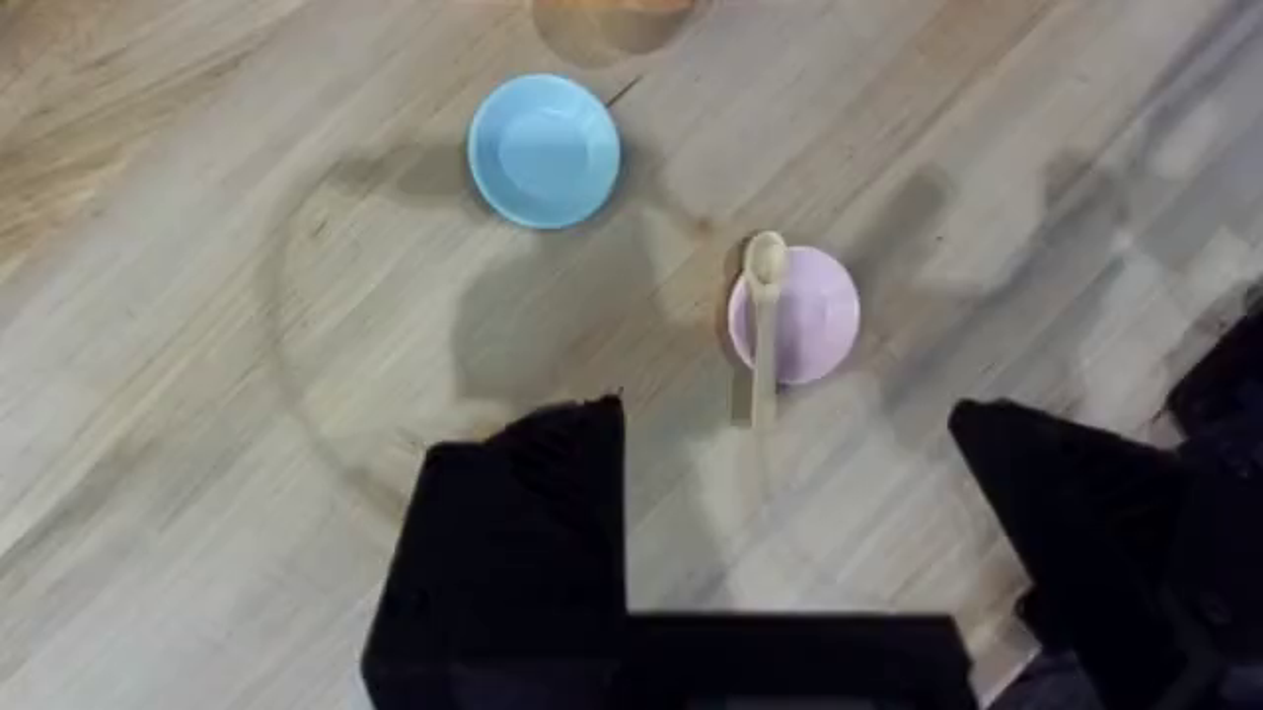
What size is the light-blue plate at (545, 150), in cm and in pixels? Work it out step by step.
Actual span ≈ 7.8 cm
Edge pixels: (543, 75), (543, 227)
Span in pixels = 227 − 75 = 152 px
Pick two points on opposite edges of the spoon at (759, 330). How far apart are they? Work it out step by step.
Actual span ≈ 11.3 cm
Edge pixels: (753, 424), (767, 231)
Span in pixels = √((767 − 753)² + (424 − 231)²) = 194 px
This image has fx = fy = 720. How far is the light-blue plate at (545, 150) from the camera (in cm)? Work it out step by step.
Depth = focal length × actual span ÷ span in pixels = 720 × 7.8 ÷ 152 = 36.9 cm
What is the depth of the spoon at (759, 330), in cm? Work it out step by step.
Depth = focal length × actual span ÷ span in pixels = 720 × 11.3 ÷ 194 = 41.9 cm
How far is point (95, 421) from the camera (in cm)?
36.7
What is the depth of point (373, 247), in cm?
38.0
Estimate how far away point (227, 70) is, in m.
0.359
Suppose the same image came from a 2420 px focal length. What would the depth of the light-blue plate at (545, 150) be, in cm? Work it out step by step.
Depth = focal length × actual span ÷ span in pixels = 2420 × 7.8 ÷ 152 = 124.2 cm
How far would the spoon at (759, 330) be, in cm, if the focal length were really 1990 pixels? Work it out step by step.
Depth = focal length × actual span ÷ span in pixels = 1990 × 11.3 ÷ 194 = 115.9 cm
